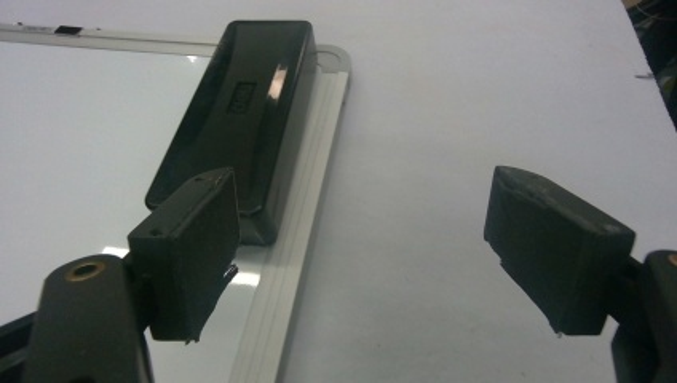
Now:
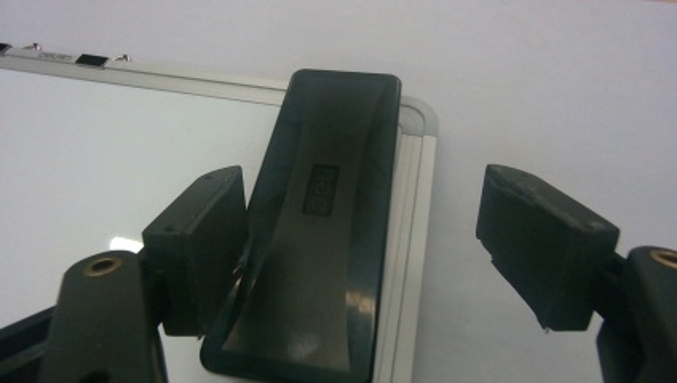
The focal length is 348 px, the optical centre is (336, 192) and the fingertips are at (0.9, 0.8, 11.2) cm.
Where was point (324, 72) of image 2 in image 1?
[251, 22]
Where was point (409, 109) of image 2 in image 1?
[326, 53]
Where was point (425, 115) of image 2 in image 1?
[340, 56]
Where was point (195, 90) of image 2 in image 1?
[153, 49]
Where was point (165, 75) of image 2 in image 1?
[127, 39]
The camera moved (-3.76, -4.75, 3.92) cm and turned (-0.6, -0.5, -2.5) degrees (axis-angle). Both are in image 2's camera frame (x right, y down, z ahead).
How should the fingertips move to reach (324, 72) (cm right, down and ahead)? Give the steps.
Same point in image 1: (251, 22)
Lens distortion: small
Without the rotation = (251, 22) rotated by (0.6, 0.5, 2.5) degrees = (261, 14)
Disparity in x = 261 - 324 = -63 px
Pixels from centre = 261 - 336 = -75 px
Depth = (focal length × move right - pixels from centre × move ahead) / disparity = (348 × (-3.76) - (-75) × 3.92) / (-63) = (-1308.48 - (-294)) / (-63) = -1014.48 / (-63) = 16.1 cm
Right of the camera = (x - centre x) × depth / focal length = (324 - 336) × 16.1 / 348 = -0.6 cm
Down from the camera = (y - centre y) × depth / focal length = (72 - 192) × 16.1 / 348 = -5.6 cm
From the fingertips = (right, down, depth) - fingertips = (-0.6, -5.6, 16.1) - (0.9, 0.8, 11.2) = (-1.5, -6.4, 4.9) cm
Is that point where the fingertips would close? no
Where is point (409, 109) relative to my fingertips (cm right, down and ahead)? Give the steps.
Same point in image 1: (326, 53)
Lens distortion: small
Without the rotation = (326, 53) rotated by (0.6, 0.5, 2.5) degrees = (335, 49)
Disparity in x = 335 - 409 = -74 px
Pixels from centre = 335 - 336 = -1 px
Depth = (focal length × move right - pixels from centre × move ahead) / disparity = (348 × (-3.76) - (-1) × 3.92) / (-74) = (-1308.48 - (-3.92)) / (-74) = -1304.56 / (-74) = 17.6 cm
Right of the camera = (x - centre x) × depth / focal length = (409 - 336) × 17.6 / 348 = 3.7 cm
Down from the camera = (y - centre y) × depth / focal length = (109 - 192) × 17.6 / 348 = -4.2 cm
From the fingertips = (right, down, depth) - fingertips = (3.7, -4.2, 17.6) - (0.9, 0.8, 11.2) = (2.8, -5.0, 6.4) cm
Is that point where the fingertips would close? no
